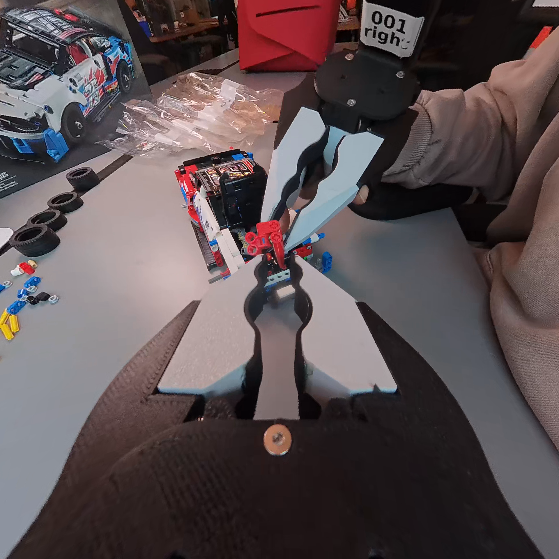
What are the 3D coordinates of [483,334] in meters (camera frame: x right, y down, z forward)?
(0.178, 0.048, 0.204)

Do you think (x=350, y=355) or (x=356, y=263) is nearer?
(x=350, y=355)

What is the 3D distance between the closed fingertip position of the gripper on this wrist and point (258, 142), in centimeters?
45.8

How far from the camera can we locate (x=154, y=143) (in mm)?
485

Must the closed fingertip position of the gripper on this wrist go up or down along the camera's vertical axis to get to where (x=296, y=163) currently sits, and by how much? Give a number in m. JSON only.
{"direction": "up", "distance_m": 0.067}

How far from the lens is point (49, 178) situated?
45.1 cm

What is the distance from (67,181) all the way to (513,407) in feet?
2.245

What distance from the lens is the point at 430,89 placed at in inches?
31.91

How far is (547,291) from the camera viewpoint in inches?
6.79

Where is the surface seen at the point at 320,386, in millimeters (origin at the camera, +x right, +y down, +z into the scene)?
(12, 32, 69)

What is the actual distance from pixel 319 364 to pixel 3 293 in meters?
0.378

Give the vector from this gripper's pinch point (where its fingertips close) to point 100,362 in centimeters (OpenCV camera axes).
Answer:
(-15.7, 8.7, 5.3)

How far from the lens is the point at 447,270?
0.253 meters

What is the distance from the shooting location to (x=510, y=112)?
0.268 meters

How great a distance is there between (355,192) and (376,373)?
0.422ft

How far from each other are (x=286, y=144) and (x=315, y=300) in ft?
0.416

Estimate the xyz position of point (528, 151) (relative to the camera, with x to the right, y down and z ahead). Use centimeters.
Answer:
(28.9, -14.9, 27.2)

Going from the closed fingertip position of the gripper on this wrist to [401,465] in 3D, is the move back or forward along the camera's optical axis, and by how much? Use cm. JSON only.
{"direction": "back", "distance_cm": 10.6}

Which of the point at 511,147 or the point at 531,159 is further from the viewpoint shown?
the point at 511,147

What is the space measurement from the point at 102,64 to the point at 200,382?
68.2 cm

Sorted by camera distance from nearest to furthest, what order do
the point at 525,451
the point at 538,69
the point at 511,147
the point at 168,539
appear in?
the point at 168,539 → the point at 525,451 → the point at 538,69 → the point at 511,147

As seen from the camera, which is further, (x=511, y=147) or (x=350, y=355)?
(x=511, y=147)

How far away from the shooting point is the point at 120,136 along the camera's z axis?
1.729 ft

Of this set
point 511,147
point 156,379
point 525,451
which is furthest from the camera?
point 511,147

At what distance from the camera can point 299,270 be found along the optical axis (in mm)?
118

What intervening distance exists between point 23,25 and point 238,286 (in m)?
0.609

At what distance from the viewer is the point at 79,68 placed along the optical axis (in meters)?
0.435
